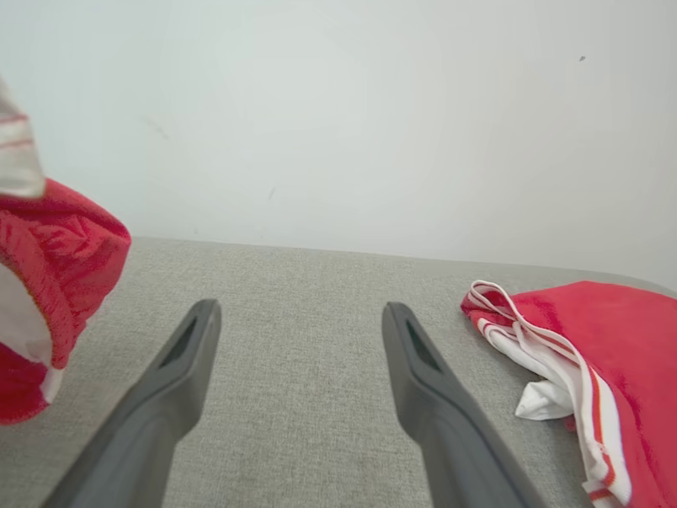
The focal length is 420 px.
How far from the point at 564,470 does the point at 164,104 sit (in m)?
0.560

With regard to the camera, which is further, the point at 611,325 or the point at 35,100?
the point at 35,100

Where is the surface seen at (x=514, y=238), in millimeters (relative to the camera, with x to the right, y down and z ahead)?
(250, -21, 618)

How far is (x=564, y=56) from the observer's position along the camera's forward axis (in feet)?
1.673

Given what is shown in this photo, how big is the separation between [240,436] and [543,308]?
0.684 ft

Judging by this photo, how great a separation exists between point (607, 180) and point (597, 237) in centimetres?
8.5

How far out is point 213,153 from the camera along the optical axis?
0.563 m

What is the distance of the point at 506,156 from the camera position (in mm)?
565

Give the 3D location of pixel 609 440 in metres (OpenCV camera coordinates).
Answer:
(0.116, 0.080, 0.185)

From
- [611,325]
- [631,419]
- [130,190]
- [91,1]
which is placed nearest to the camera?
[631,419]

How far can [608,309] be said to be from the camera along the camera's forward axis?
0.900 feet

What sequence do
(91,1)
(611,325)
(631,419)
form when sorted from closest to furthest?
(631,419) → (611,325) → (91,1)

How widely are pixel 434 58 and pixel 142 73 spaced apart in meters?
0.368

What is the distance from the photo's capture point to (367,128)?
1.802 feet

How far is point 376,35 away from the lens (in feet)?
1.639

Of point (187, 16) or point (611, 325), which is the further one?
point (187, 16)

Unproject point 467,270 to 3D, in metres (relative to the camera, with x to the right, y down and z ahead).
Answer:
(0.117, 0.016, 0.392)

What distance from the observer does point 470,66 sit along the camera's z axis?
51.6 cm

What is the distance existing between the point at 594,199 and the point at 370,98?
1.105ft

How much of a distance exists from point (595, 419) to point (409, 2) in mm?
468

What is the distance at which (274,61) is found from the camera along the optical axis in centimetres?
51.2

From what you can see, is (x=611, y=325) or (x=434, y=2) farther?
(x=434, y=2)

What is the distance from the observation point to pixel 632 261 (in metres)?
0.634
